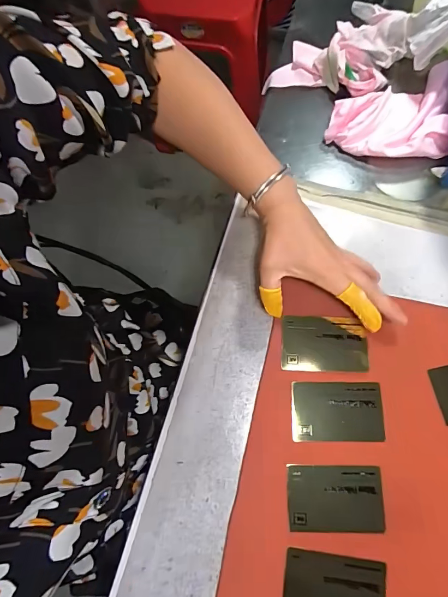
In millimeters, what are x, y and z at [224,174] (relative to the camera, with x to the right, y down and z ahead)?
(1, -125, 347)

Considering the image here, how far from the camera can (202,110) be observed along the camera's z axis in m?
0.305

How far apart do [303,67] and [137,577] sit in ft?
1.902

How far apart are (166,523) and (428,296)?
33.7cm

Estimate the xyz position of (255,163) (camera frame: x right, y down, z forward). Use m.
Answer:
(0.031, -0.132, 0.333)

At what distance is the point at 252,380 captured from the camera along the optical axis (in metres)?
0.345

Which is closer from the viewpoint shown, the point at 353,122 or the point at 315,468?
the point at 315,468

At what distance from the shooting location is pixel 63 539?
20.7cm

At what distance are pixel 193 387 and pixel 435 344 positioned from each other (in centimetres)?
24.6

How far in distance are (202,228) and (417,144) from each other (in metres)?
0.939

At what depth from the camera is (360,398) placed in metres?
0.327

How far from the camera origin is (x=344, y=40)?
419mm

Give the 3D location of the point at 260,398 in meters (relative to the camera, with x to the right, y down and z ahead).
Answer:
(0.036, 0.097, 0.339)

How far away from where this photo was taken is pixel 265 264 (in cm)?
31.1

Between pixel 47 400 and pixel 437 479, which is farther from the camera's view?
pixel 437 479

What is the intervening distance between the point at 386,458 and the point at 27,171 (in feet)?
1.190

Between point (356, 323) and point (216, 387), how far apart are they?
154 mm

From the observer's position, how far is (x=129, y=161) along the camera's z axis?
129.5 centimetres

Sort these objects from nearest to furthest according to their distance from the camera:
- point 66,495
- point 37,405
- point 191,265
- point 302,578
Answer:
point 37,405 < point 66,495 < point 302,578 < point 191,265

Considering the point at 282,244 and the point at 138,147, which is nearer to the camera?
the point at 282,244

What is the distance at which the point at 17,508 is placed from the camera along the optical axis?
0.185m

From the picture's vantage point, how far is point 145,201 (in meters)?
1.301

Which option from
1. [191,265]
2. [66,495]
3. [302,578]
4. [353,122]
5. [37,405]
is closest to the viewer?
[37,405]
